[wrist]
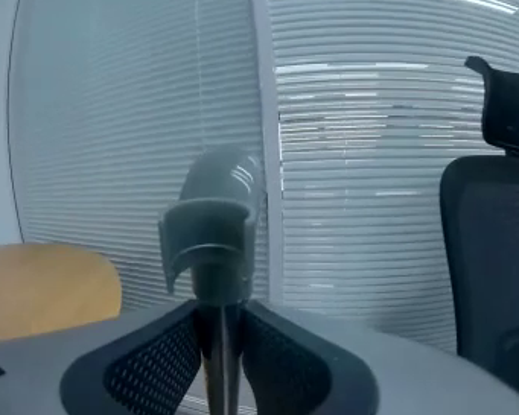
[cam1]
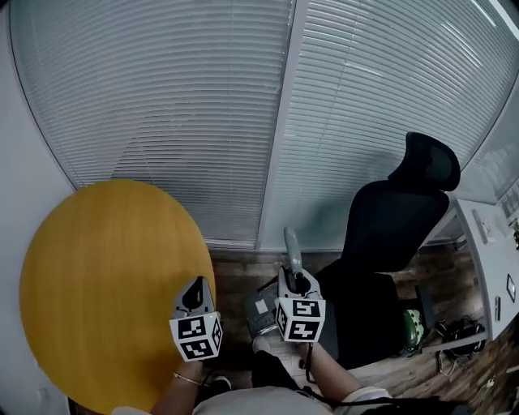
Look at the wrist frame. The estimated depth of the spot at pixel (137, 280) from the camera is 615mm.
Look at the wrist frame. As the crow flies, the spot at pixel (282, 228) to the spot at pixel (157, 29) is 603mm.
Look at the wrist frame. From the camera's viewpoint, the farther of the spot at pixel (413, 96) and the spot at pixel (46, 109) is the spot at pixel (46, 109).
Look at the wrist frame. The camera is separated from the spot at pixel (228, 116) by 493mm.
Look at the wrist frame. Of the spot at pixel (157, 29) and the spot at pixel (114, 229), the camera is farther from the spot at pixel (114, 229).
